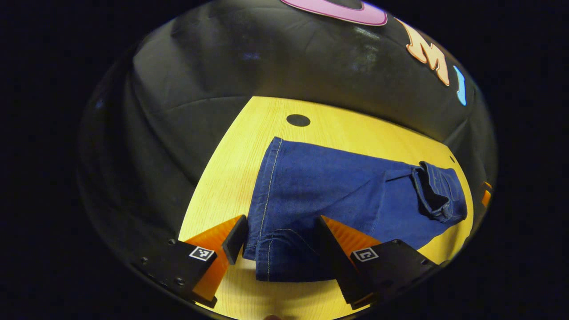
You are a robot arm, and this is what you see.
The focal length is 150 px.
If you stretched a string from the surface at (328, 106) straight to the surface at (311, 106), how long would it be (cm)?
5.9 cm

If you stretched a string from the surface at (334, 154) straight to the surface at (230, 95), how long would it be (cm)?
37.8 cm

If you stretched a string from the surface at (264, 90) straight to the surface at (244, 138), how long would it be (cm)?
22.4 cm

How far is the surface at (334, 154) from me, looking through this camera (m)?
0.233 m

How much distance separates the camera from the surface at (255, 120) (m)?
0.304 m

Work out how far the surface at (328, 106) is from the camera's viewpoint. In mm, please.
396 mm

